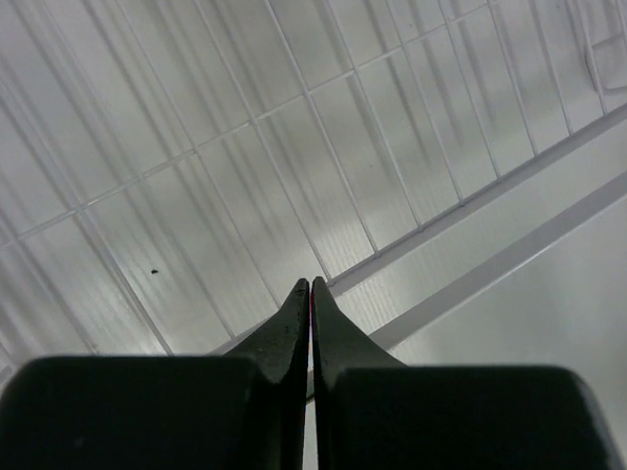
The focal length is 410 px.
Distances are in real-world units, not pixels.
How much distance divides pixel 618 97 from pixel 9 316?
1.288 ft

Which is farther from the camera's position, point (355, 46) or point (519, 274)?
point (519, 274)

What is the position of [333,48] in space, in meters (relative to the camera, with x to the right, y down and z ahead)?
(0.011, -0.102, 0.223)

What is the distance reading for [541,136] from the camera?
0.269 meters

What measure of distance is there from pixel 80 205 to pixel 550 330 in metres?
0.314

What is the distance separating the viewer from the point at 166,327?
220 millimetres

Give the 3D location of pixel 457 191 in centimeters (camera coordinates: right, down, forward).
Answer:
(9.0, -2.8, 25.7)

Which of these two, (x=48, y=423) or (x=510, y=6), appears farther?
(x=510, y=6)

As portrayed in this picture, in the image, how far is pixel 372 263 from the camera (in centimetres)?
24.8

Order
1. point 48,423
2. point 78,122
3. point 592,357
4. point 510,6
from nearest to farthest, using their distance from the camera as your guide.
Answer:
1. point 48,423
2. point 78,122
3. point 510,6
4. point 592,357

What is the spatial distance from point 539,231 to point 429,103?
0.396 feet

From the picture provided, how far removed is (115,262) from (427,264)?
7.07 inches

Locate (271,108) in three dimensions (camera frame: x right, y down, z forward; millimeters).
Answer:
(-23, -67, 218)

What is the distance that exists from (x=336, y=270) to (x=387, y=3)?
0.503ft

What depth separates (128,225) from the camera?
20.7 centimetres

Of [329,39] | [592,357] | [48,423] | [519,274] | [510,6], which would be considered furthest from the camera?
[592,357]

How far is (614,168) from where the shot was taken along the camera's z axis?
0.290 meters

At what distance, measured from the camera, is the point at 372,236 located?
9.67 inches

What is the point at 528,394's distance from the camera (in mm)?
32

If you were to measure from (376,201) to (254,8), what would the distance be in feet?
0.401

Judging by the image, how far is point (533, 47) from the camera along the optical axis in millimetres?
257

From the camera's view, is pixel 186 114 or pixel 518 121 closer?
pixel 186 114

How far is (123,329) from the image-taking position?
21.4cm
